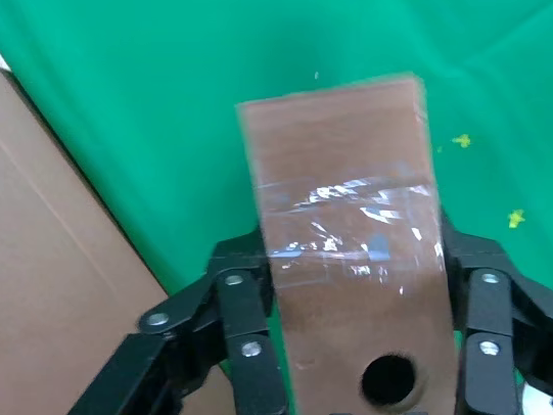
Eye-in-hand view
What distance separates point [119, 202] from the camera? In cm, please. It's roughly 34.0 centimetres from the lens.
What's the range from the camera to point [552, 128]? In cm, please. Roughly 30.3 centimetres.
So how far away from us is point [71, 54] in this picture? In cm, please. About 33.1 centimetres from the camera.
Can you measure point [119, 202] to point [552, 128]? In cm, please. It's about 32.1 centimetres.
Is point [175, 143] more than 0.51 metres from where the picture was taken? no
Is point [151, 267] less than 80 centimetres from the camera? yes
